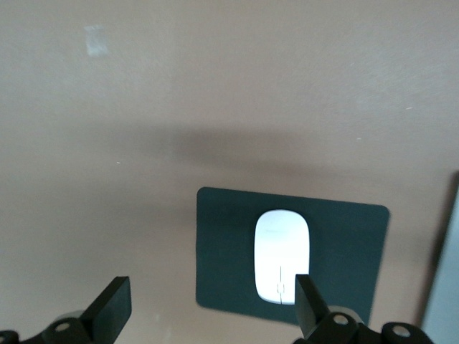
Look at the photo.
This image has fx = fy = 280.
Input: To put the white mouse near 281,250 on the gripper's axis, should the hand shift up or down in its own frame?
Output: down
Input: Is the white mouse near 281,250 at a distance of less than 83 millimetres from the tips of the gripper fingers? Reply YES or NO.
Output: NO
